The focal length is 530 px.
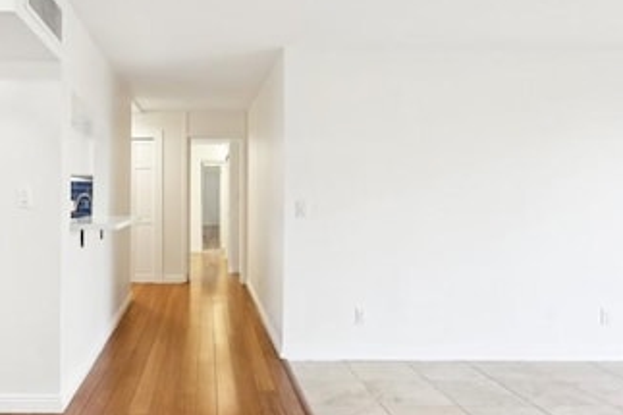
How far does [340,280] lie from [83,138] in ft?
7.50

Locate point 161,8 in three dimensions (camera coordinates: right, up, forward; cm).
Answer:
(-96, 125, 321)

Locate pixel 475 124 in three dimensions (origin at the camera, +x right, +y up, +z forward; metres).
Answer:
(1.25, 0.66, 4.54)

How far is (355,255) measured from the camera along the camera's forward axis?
4362 millimetres

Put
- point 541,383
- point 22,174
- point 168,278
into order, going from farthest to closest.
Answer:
point 168,278 → point 541,383 → point 22,174

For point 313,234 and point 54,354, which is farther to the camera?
point 313,234

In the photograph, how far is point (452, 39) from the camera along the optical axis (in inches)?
166

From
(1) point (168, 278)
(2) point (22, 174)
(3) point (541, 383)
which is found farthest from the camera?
(1) point (168, 278)

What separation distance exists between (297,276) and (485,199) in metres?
1.61

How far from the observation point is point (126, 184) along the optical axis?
230 inches

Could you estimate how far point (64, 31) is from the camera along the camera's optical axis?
2927 millimetres

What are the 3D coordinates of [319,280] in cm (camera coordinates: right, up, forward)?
(3, -58, 430)

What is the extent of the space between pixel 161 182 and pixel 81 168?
3813mm

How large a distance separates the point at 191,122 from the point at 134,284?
252cm

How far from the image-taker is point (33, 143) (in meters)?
2.86

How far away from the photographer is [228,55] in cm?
441

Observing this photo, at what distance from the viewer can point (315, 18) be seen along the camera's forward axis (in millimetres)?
3597

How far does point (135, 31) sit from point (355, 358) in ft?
9.84

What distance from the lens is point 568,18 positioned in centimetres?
387

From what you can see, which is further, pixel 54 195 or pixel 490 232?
pixel 490 232

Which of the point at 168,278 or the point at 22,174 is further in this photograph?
the point at 168,278

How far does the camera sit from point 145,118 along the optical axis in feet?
24.7

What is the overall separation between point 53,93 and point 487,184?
11.0ft
